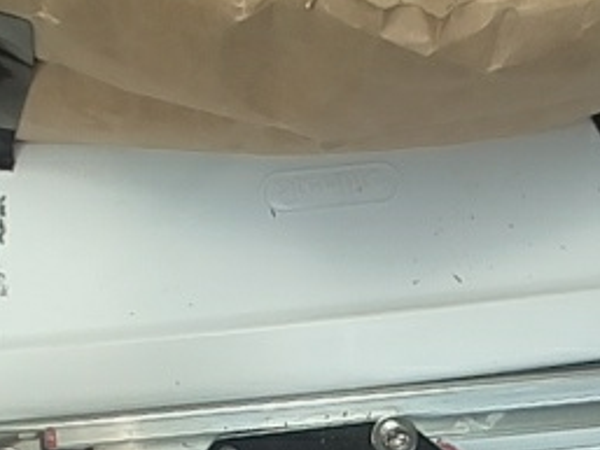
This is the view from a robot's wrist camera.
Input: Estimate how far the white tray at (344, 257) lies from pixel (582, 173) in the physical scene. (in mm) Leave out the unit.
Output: 93
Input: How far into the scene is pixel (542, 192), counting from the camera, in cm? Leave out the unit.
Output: 28.8
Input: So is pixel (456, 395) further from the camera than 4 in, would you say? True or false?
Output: True.
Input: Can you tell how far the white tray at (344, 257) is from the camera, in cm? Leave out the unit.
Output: 27.7
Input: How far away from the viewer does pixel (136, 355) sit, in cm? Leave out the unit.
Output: 26.2
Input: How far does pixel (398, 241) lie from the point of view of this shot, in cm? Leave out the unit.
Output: 28.0
